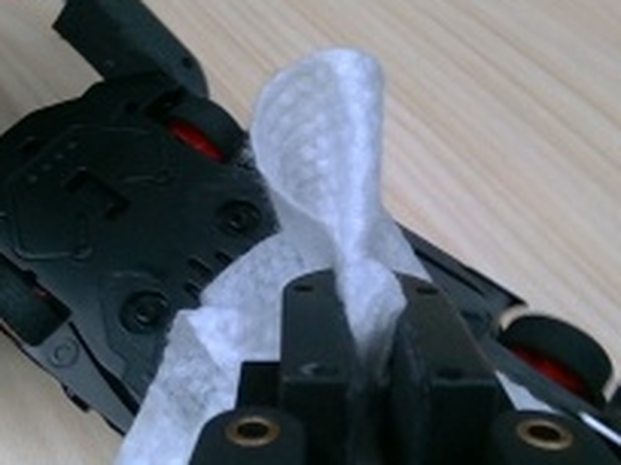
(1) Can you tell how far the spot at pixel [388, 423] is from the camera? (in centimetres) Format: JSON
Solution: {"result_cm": 8.4}
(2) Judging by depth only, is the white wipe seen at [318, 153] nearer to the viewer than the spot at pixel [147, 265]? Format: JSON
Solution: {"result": true}
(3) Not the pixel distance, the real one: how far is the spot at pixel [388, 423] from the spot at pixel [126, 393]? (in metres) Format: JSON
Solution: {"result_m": 0.062}
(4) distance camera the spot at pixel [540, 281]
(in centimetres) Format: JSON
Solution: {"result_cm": 17.9}
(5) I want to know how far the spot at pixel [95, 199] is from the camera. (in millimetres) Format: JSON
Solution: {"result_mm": 141}
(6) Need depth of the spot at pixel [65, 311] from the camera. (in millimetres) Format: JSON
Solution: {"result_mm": 130}
